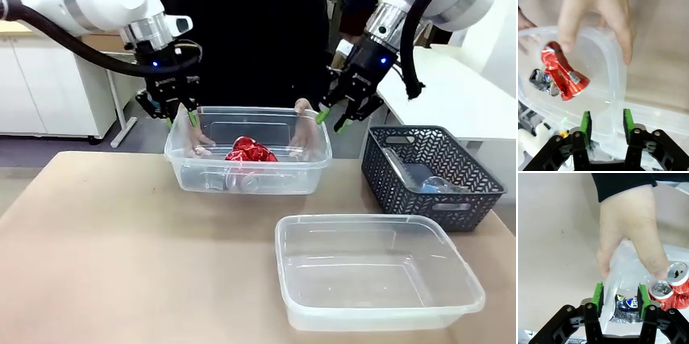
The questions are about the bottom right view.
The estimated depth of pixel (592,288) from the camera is 364 mm.
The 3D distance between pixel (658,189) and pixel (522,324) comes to 582 mm.
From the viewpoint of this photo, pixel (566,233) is 287 mm away.
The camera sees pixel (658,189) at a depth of 254 mm.
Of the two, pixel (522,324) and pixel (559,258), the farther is pixel (522,324).
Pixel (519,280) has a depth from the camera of 300 mm.
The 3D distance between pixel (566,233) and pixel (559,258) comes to 65 mm.
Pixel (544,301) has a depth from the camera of 343 mm.
